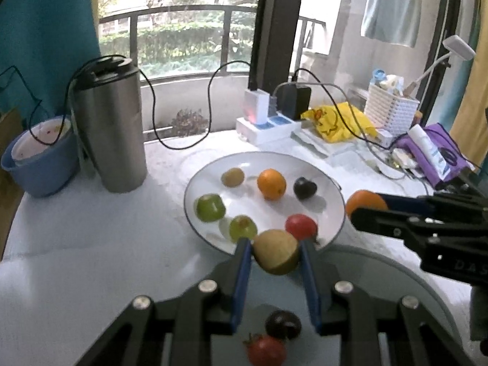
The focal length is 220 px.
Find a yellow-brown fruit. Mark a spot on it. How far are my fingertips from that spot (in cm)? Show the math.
Where the fingertips would meet: at (272, 247), depth ≈ 13.1 cm
Yellow-brown fruit: at (276, 251), depth ≈ 11.3 cm
Forward = object depth − fingertip depth = 11.3 − 13.1 = -1.8 cm
Right of the fingertips ≈ 0.2 cm
Down from the fingertips ≈ -0.2 cm
Total distance = √(forward² + right² + down²) = √((-1.8)² + 0.2² + (-0.2)²) = 1.8 cm
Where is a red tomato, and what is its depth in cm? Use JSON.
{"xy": [267, 353], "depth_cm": 12.2}
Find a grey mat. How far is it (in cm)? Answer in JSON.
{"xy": [402, 282], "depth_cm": 19.9}
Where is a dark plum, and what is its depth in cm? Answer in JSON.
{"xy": [283, 324], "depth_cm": 14.1}
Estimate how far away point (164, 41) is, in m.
0.356
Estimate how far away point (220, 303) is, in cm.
7.3
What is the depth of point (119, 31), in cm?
28.1
